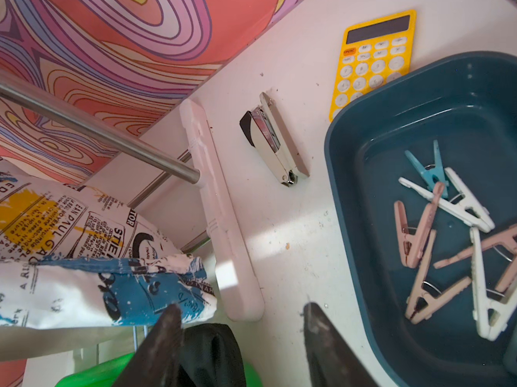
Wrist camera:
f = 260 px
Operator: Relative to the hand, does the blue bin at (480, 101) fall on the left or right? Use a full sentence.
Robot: The lateral correction needed for the blue bin at (480, 101) is to the right.
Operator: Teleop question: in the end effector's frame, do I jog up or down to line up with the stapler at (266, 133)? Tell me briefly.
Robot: It's down.
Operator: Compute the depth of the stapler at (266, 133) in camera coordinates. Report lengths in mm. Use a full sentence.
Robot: The stapler at (266, 133) lies at roughly 395 millimetres from the camera.
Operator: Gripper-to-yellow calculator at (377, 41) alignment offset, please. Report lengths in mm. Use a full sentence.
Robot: Along its own axes, the gripper should go toward the yellow calculator at (377, 41) by 177 millimetres to the right and 78 millimetres up.
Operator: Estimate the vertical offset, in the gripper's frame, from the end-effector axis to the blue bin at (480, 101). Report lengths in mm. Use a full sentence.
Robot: Seen from the wrist camera, the blue bin at (480, 101) sits off the gripper axis vertically, at 32 millimetres up.
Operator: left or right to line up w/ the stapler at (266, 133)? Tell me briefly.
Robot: The stapler at (266, 133) is positioned to the gripper's right.
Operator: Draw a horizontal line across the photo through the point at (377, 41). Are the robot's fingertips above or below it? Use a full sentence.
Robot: In the photo, the robot's fingertips are below the point at (377, 41).
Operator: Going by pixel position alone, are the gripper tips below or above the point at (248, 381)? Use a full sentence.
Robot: In the picture, the gripper tips are above the point at (248, 381).
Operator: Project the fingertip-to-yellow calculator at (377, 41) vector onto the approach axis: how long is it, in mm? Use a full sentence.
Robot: To be level with the yellow calculator at (377, 41), the gripper must still advance 313 millimetres.
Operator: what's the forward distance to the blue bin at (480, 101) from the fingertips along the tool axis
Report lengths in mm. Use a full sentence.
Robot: Along where the gripper points, the separation between its tips and the blue bin at (480, 101) is 194 millimetres.
